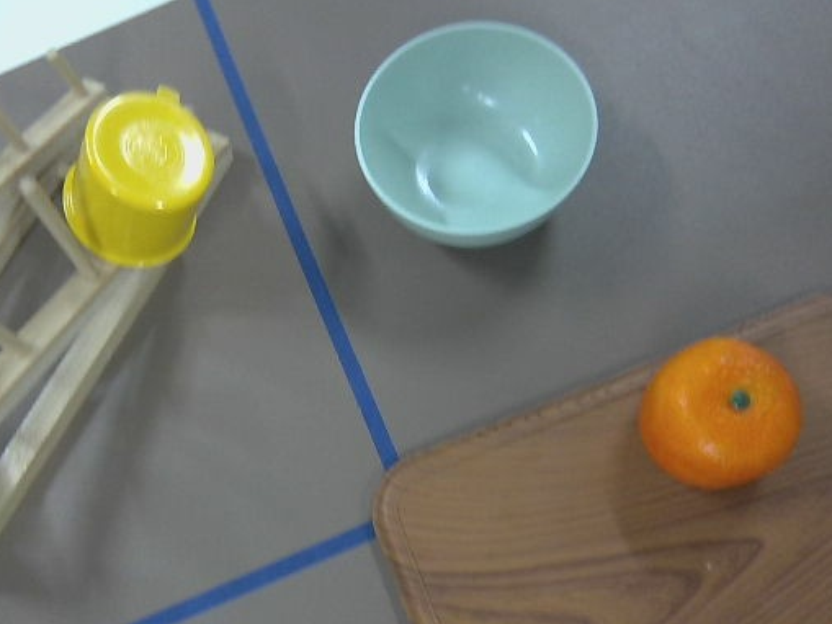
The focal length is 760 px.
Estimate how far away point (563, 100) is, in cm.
43.7
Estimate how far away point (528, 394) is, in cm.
43.3
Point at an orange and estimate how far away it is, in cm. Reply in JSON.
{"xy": [720, 417], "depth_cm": 35.4}
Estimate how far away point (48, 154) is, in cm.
48.5
